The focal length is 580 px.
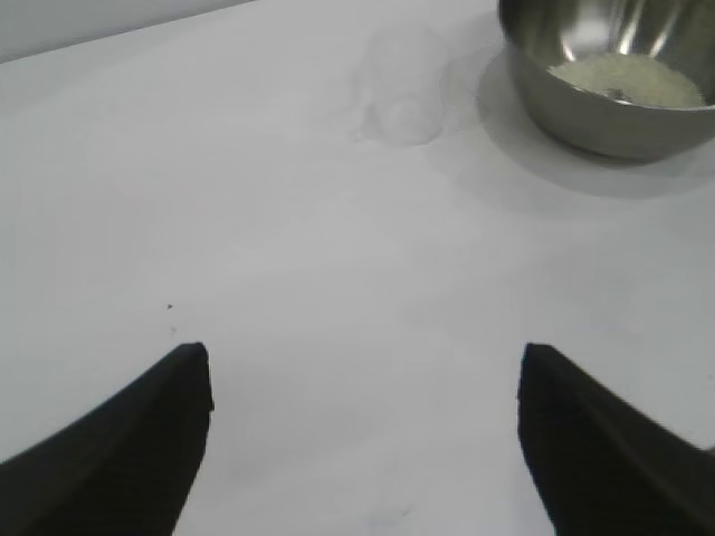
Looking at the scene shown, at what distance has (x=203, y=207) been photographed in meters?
0.450

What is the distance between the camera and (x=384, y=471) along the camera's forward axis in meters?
0.328

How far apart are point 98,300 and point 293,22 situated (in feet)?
1.119

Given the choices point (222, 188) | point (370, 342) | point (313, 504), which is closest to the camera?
point (313, 504)

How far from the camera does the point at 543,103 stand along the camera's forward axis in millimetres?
422

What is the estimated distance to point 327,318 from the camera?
38.7 centimetres

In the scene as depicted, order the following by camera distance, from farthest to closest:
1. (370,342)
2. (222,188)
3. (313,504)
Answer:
(222,188)
(370,342)
(313,504)

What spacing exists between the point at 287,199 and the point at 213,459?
0.199 meters

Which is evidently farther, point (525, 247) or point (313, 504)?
point (525, 247)

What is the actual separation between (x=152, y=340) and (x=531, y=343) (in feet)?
0.812

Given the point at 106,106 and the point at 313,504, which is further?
the point at 106,106

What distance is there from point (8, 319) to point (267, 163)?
0.217 m

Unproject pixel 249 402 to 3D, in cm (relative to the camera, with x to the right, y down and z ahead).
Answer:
(-7.1, 9.2, 35.7)

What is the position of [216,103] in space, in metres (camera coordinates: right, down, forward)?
(-0.134, -0.135, 0.521)

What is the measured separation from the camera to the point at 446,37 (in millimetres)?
559

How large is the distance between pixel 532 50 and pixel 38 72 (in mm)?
461

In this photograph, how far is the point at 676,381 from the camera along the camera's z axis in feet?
1.149

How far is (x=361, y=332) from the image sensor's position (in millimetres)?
380

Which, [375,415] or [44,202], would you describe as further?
[44,202]

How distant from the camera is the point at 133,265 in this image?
1.382ft

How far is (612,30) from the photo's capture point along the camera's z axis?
0.512 metres

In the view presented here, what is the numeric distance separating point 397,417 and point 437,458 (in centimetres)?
3.3

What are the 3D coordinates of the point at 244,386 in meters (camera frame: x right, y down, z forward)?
(-0.076, 0.084, 0.363)
